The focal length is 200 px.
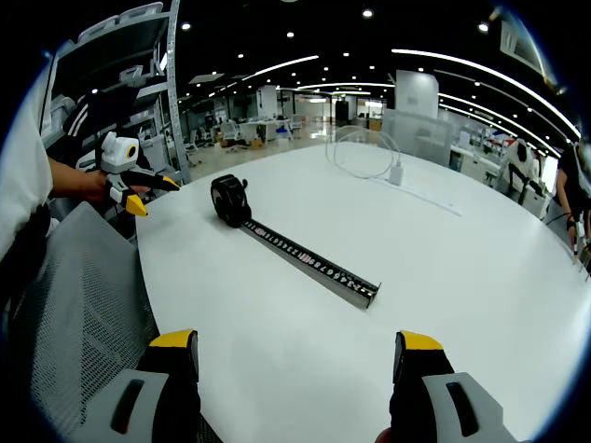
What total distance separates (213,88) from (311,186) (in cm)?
641.6

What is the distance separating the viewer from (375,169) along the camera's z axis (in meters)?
0.594

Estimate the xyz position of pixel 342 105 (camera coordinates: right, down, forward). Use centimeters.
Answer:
(144.5, -363.7, 529.2)

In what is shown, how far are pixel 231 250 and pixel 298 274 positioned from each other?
0.117 meters

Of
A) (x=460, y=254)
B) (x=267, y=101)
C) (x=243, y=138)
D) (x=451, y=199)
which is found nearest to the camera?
(x=460, y=254)

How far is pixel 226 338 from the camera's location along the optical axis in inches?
6.64

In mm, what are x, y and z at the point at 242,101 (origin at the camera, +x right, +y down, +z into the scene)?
(-1635, -3785, 5197)

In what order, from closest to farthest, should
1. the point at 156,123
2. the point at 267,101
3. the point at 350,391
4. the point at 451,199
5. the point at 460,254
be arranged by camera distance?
the point at 350,391 → the point at 460,254 → the point at 451,199 → the point at 156,123 → the point at 267,101

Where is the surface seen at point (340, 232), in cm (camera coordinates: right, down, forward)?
(7.3, 1.8, 31.2)

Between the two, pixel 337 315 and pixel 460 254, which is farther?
pixel 460 254

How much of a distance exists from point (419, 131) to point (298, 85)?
5.826 m

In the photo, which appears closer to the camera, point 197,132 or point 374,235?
point 374,235

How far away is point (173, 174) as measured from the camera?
3.326 feet

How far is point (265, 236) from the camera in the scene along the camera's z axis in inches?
12.10

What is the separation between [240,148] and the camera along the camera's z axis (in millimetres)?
4405

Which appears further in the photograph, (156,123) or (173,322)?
(156,123)

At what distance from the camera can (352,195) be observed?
42.9 centimetres

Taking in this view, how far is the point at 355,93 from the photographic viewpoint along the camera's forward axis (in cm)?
517.6

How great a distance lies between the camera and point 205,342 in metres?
0.161

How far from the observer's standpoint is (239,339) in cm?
16.8

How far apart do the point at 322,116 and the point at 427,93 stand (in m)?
3.243

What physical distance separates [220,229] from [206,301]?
0.527 feet

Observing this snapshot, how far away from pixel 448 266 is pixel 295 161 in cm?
57.9
